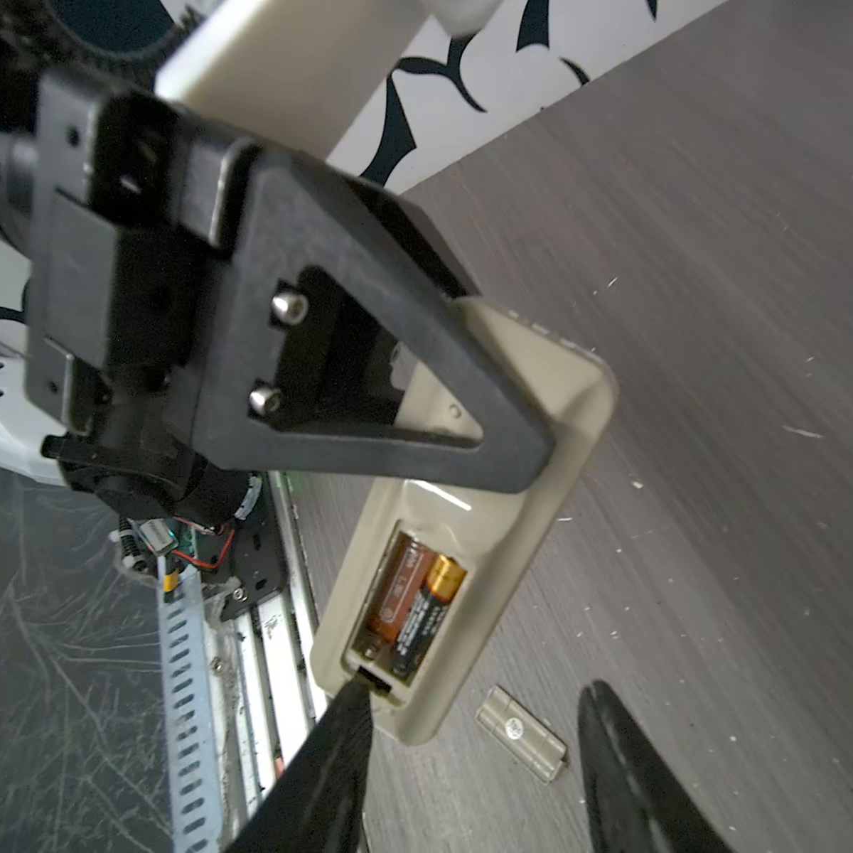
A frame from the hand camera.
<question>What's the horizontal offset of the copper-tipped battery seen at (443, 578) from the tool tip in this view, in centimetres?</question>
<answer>Left by 0.7 cm.</answer>
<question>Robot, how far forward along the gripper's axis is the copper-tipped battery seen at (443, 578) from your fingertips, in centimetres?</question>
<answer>3.7 cm.</answer>
